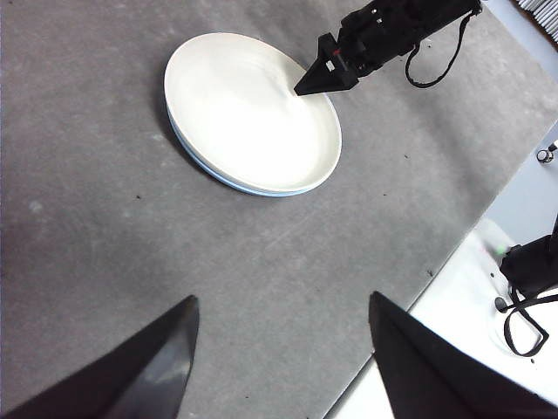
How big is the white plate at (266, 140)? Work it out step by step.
Real size ≈ 20.9 cm
Edge pixels: (186, 42), (313, 188)
Size in pixels = √((313 − 186)² + (188 − 42)²) = 194 px
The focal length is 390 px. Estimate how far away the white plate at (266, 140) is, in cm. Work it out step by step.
Distance = focal length × real size / size in pixels = 390 × 20.9 / 194 = 42.0 cm
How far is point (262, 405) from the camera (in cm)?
33.1
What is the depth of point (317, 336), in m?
0.377
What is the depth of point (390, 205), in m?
0.488
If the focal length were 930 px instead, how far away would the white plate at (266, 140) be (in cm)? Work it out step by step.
Distance = focal length × real size / size in pixels = 930 × 20.9 / 194 = 100.2 cm
